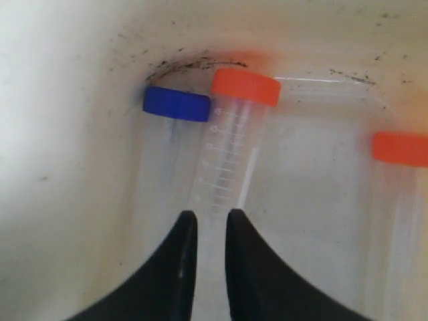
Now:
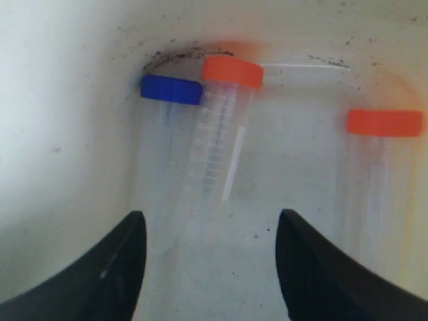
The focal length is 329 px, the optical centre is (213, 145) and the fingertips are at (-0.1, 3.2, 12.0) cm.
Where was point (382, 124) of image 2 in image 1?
[414, 152]
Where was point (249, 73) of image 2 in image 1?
[265, 90]
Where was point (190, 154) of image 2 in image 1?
[197, 178]
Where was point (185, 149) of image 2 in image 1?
[191, 171]
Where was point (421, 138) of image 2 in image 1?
out of view
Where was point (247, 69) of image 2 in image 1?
[263, 85]
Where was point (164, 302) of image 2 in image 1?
out of view
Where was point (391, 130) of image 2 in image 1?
[423, 159]
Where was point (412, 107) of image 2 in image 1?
out of view
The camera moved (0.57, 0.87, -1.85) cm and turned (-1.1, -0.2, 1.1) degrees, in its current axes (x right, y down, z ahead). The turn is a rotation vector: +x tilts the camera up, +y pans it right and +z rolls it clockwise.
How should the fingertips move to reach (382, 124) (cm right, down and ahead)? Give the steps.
In image 1: (414, 152)
Lens distortion: small
With the camera's turn undone = (414, 152) rotated by (1.1, 0.2, -1.1) degrees = (416, 142)
Disparity in x = 416 - 382 = 34 px
Pixels from centre = 416 - 213 = 203 px
Depth = (focal length * move right - pixels from centre * move ahead) / disparity = (329 * 0.57 - 203 * (-1.85)) / 34 = (187.53 - (-375.55)) / 34 = 563.08 / 34 = 16.6 cm
Right of the camera = (x - centre x) * depth / focal length = (382 - 213) * 16.6 / 329 = 8.5 cm
Down from the camera = (y - centre y) * depth / focal length = (124 - 145) * 16.6 / 329 = -1.1 cm
From the fingertips = (right, down, depth) - fingertips = (8.5, -1.1, 16.6) - (-0.1, 3.2, 12.0) = (8.6, -4.3, 4.6) cm
Is that point where the fingertips would close? no
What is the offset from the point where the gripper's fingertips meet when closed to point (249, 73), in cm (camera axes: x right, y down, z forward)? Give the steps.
In image 1: (265, 90)
Lens distortion: small
With the camera's turn undone = (265, 90) rotated by (1.1, 0.2, -1.1) degrees = (265, 82)
Disparity in x = 265 - 249 = 16 px
Pixels from centre = 265 - 213 = 52 px
Depth = (focal length * move right - pixels from centre * move ahead) / disparity = (329 * 0.57 - 52 * (-1.85)) / 16 = (187.53 - (-96.2)) / 16 = 283.73 / 16 = 17.7 cm
Right of the camera = (x - centre x) * depth / focal length = (249 - 213) * 17.7 / 329 = 1.9 cm
Down from the camera = (y - centre y) * depth / focal length = (73 - 145) * 17.7 / 329 = -3.9 cm
From the fingertips = (right, down, depth) - fingertips = (1.9, -3.9, 17.7) - (-0.1, 3.2, 12.0) = (2.0, -7.1, 5.7) cm
Is that point where the fingertips would close? no
